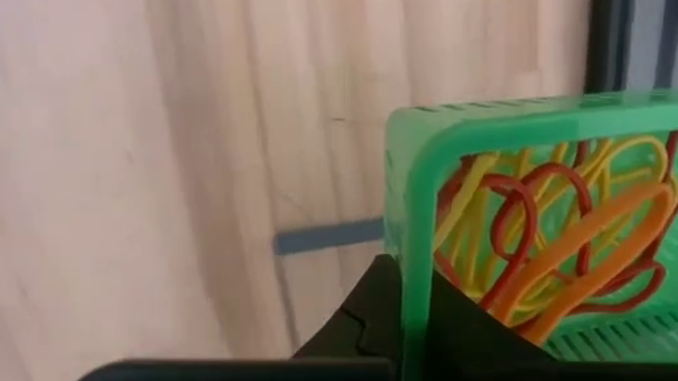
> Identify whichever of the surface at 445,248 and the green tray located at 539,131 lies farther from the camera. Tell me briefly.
The surface at 445,248 is farther.
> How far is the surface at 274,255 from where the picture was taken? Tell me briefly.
That's 10.9 inches.
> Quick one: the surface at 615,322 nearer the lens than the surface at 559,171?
No
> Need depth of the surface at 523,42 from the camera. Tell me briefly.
10.8 inches.
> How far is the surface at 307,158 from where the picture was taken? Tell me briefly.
It's 10.4 inches away.
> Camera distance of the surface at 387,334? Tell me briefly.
It's 2.6 inches away.
